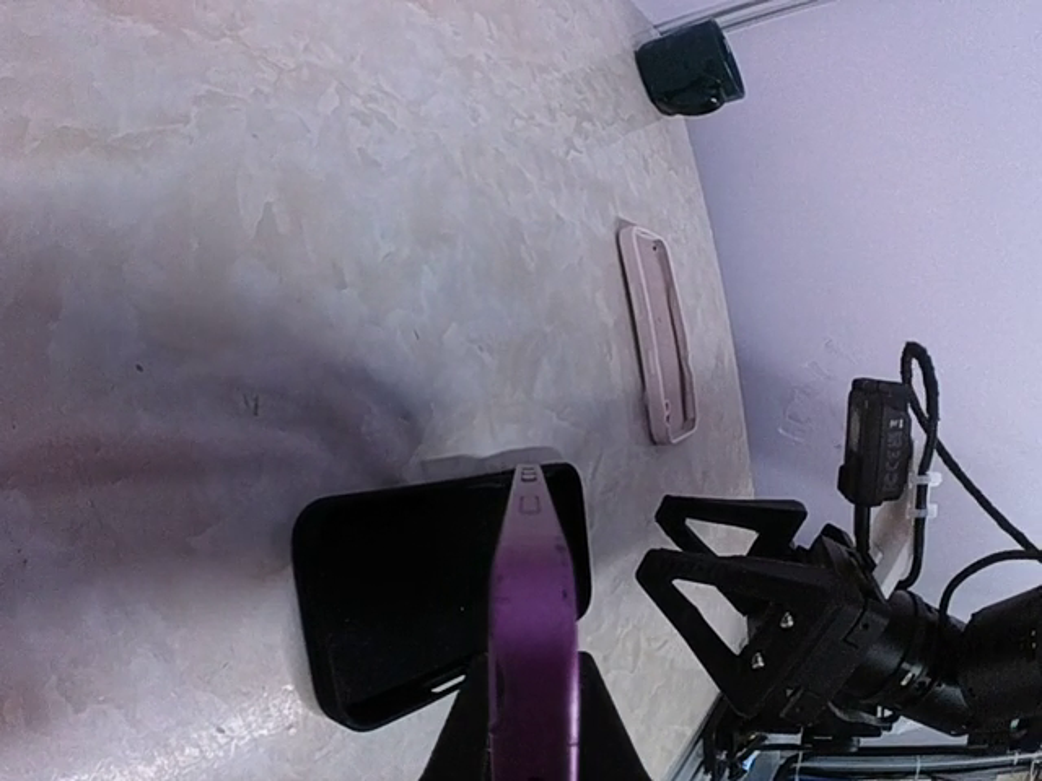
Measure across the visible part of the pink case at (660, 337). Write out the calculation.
Real span ≈ 15.7 cm
Edge pixels: (642, 228), (678, 442)
Span in pixels = √((678 − 642)² + (442 − 228)²) = 217 px
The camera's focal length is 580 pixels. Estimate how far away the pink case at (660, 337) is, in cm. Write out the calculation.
Distance from the camera = focal length × real span / span in pixels = 580 × 15.7 / 217 = 42.0 cm
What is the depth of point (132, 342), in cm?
12.4
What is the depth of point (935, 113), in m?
0.49
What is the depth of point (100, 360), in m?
0.12
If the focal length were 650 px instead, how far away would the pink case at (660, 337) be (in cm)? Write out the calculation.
Distance from the camera = focal length × real span / span in pixels = 650 × 15.7 / 217 = 47.0 cm
